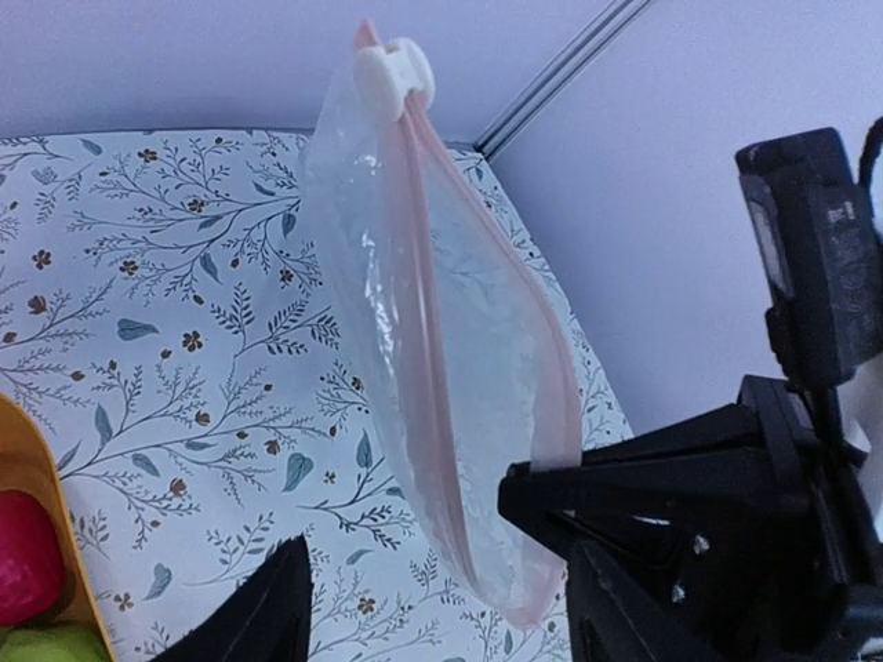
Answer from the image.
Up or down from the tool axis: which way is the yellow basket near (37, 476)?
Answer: down
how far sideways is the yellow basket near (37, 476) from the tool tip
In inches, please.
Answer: 9.0 inches to the left
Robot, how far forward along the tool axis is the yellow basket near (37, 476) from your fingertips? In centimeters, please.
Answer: ~7.3 centimeters
